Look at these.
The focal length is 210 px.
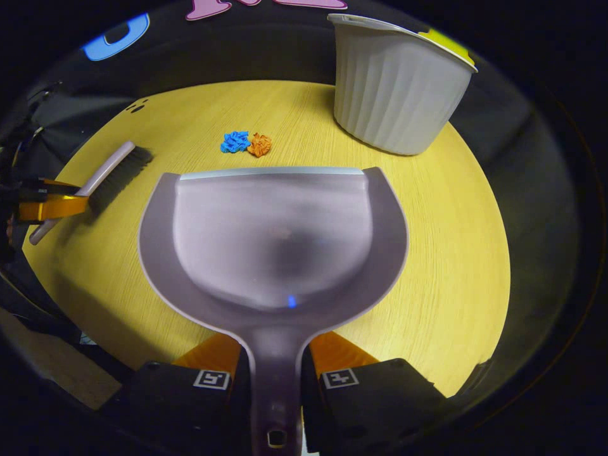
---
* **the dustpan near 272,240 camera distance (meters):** 0.177
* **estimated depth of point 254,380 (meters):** 0.072
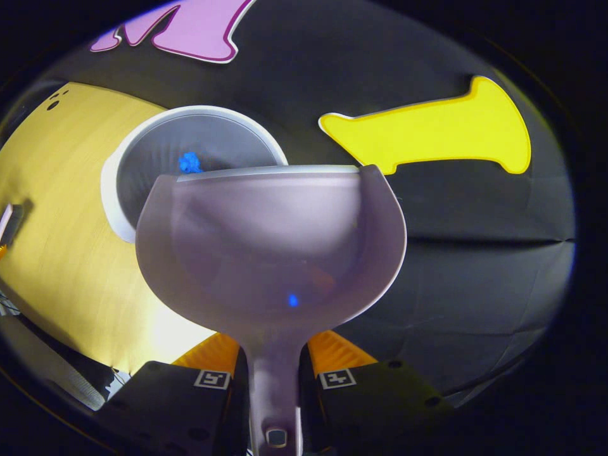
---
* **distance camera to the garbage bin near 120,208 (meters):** 0.140
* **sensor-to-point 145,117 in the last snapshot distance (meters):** 0.309
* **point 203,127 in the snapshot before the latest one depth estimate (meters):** 0.304
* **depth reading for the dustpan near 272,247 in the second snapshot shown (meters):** 0.173
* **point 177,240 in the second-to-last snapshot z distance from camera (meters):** 0.160
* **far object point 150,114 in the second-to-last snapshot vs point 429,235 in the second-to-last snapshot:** point 150,114 in the second-to-last snapshot
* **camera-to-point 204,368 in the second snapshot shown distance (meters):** 0.066
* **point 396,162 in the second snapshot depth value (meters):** 0.267
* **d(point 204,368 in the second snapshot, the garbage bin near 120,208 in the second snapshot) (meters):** 0.185
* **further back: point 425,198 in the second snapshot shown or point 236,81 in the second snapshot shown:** point 425,198 in the second snapshot shown
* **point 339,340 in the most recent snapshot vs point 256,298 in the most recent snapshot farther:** point 256,298 in the most recent snapshot
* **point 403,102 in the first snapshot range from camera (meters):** 0.185
